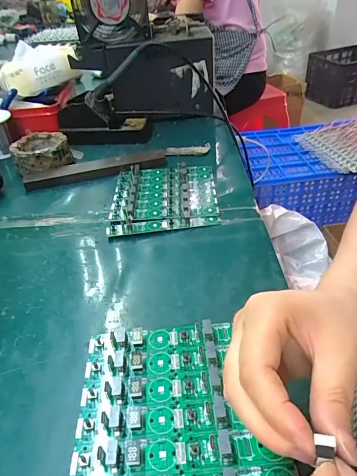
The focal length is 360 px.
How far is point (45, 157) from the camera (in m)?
0.54
